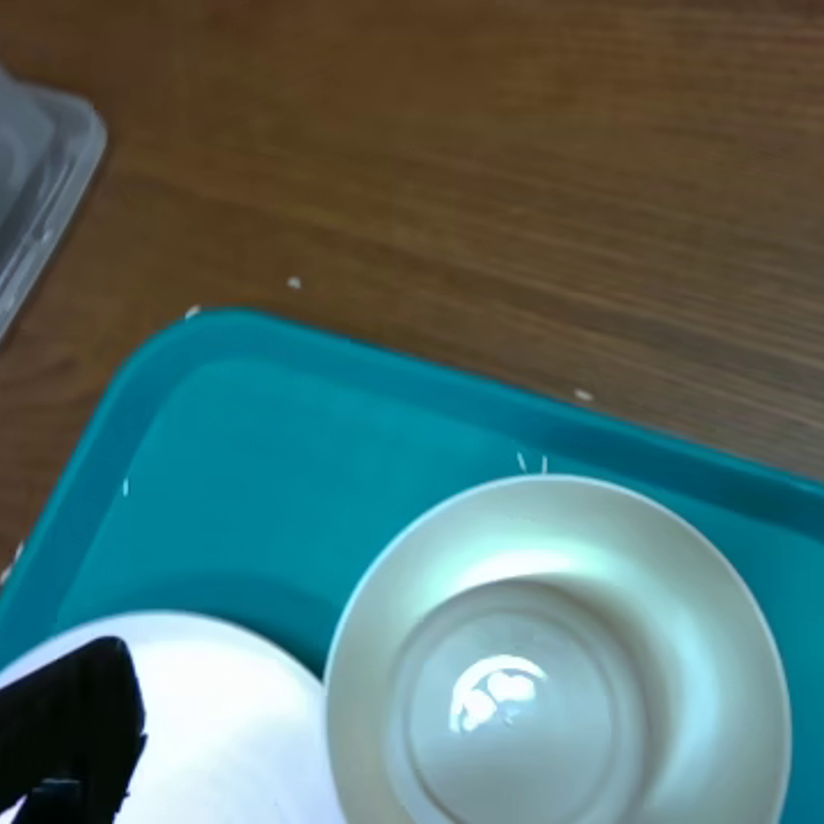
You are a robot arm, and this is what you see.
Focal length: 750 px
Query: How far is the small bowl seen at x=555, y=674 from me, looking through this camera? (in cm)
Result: 15.1 centimeters
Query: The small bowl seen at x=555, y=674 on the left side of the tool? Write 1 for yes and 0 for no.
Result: 0
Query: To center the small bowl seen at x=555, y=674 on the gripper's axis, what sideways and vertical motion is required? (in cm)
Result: 1.3 centimeters to the right and 4.1 centimeters down
